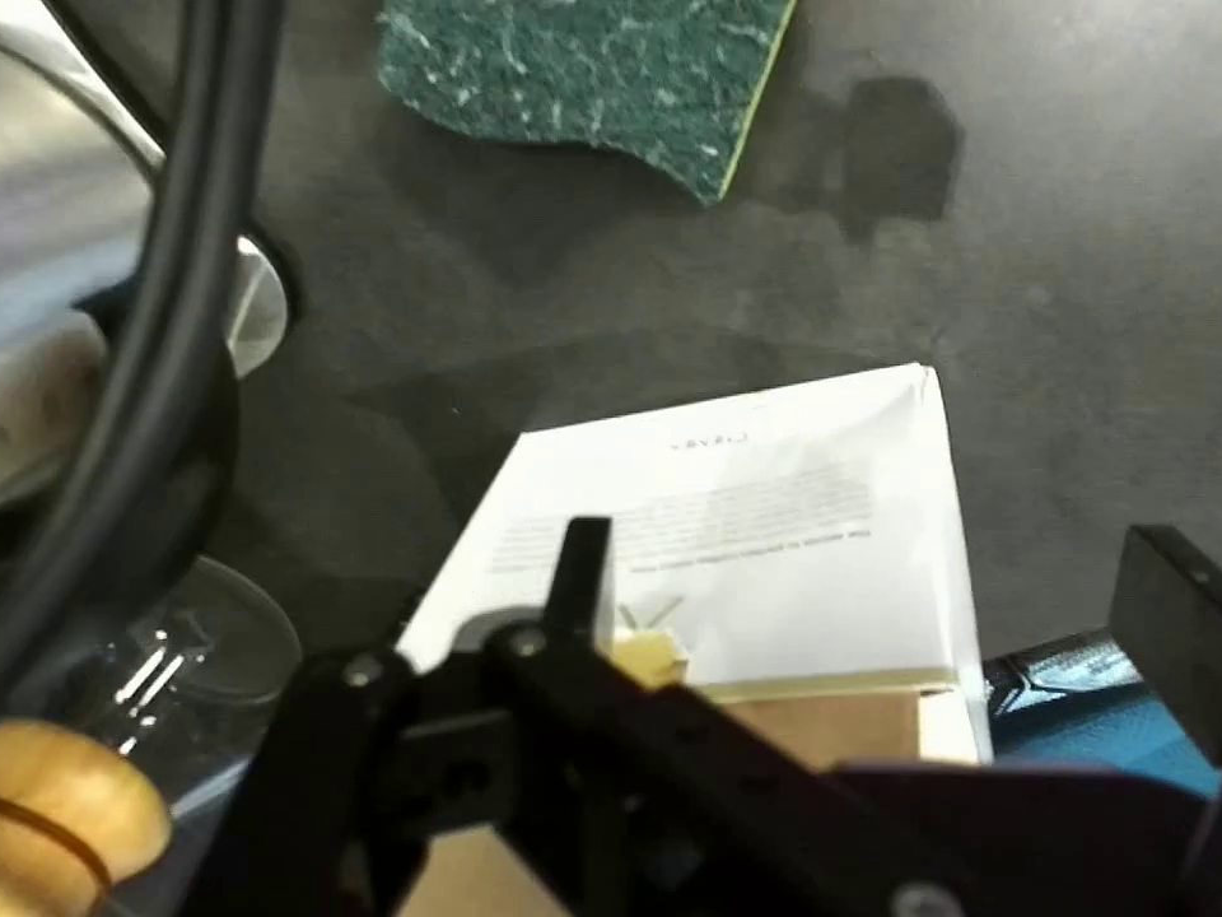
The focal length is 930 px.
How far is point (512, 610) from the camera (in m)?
0.28
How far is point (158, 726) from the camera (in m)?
0.45
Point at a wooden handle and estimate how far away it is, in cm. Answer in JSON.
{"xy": [42, 829], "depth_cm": 34.1}
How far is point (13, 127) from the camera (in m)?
0.28
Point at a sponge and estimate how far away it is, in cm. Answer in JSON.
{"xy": [620, 74], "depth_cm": 26.6}
